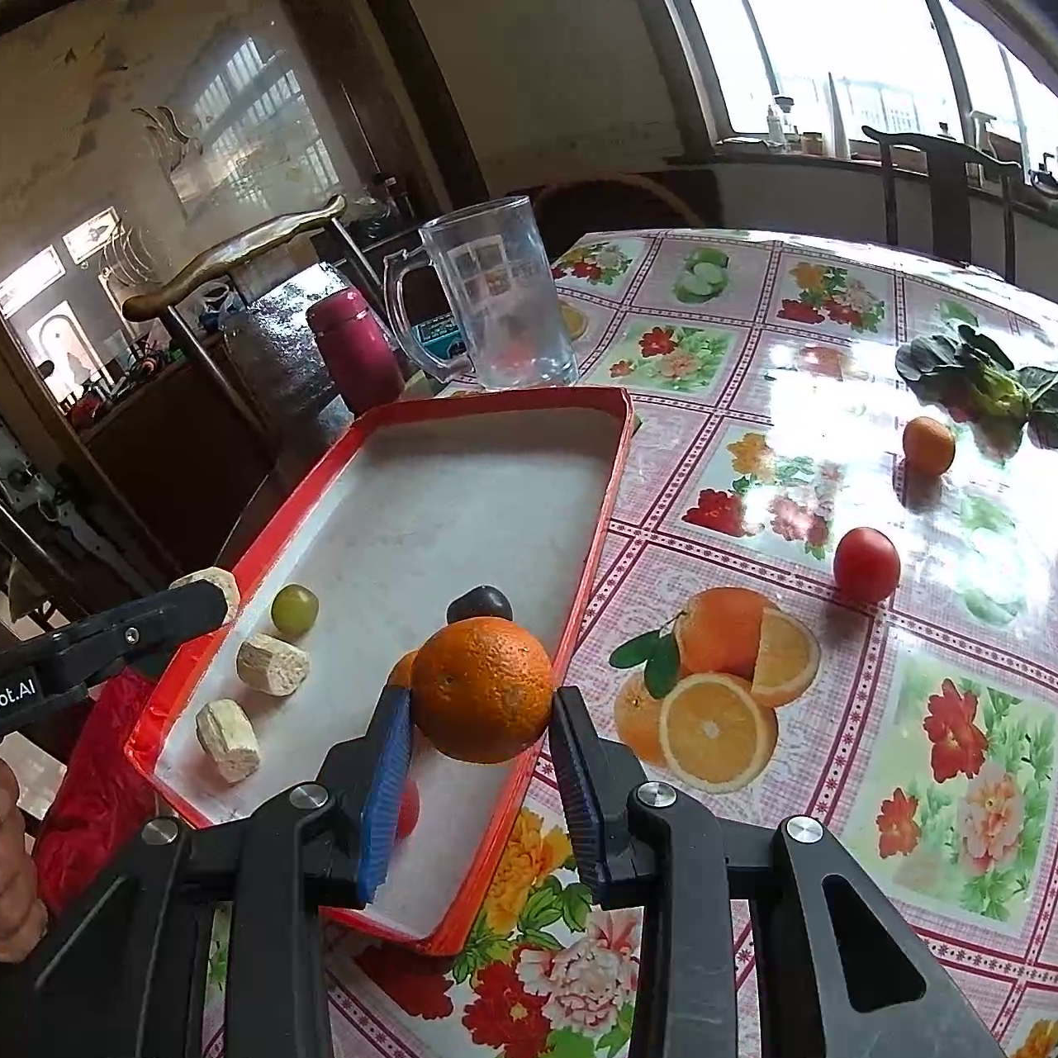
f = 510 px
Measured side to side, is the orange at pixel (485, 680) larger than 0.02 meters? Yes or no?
yes
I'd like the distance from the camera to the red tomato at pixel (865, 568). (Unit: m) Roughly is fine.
0.16
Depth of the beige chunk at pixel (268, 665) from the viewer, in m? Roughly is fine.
0.23
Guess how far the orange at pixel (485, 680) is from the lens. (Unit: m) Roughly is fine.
0.11
